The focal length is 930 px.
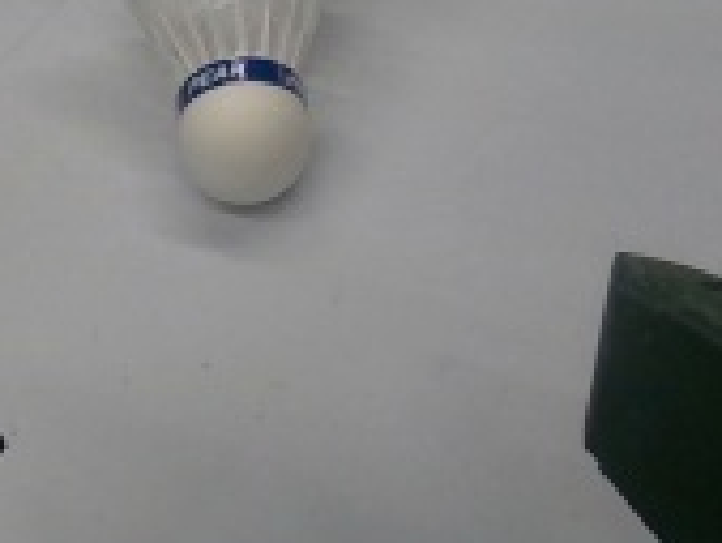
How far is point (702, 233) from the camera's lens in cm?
17.8

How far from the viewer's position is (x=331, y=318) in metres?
0.17

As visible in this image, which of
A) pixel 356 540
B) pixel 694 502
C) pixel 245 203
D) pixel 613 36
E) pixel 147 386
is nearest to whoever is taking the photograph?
pixel 694 502

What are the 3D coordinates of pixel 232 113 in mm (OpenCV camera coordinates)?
(-24, -29, 171)

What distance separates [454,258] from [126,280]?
0.06m

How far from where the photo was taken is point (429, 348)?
162mm

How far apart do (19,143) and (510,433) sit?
0.428 feet

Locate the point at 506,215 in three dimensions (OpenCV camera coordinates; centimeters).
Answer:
(2.7, -1.0, 18.3)

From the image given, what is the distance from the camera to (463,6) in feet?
0.77

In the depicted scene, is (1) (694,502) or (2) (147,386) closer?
(1) (694,502)

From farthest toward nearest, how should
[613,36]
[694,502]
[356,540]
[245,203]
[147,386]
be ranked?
[613,36] > [245,203] > [147,386] > [356,540] > [694,502]

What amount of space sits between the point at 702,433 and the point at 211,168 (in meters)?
0.11

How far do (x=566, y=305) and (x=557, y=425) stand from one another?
2.5cm

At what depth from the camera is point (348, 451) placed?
0.15m

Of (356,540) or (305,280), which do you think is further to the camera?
(305,280)

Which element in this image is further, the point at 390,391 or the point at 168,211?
the point at 168,211

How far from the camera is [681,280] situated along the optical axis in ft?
0.31

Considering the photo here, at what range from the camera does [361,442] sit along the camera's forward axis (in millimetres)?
149

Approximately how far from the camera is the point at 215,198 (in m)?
0.19

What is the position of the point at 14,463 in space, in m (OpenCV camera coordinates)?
(-0.058, 0.032, 0.148)

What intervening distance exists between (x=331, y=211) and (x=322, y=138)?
0.02 metres

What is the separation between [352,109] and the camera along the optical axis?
20.8 cm

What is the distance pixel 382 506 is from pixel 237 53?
8.9 cm
